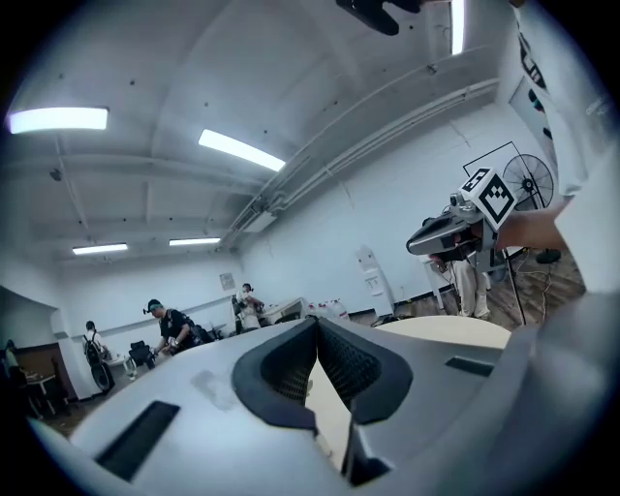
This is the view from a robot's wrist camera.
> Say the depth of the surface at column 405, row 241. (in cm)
215.7 centimeters
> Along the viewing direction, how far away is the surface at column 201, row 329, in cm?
244.2 centimeters
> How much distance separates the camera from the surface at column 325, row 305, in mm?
2816 millimeters
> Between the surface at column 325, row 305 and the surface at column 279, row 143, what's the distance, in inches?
126.0 inches
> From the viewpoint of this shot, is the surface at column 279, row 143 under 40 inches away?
No
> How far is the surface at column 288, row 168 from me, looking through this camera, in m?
2.724 meters
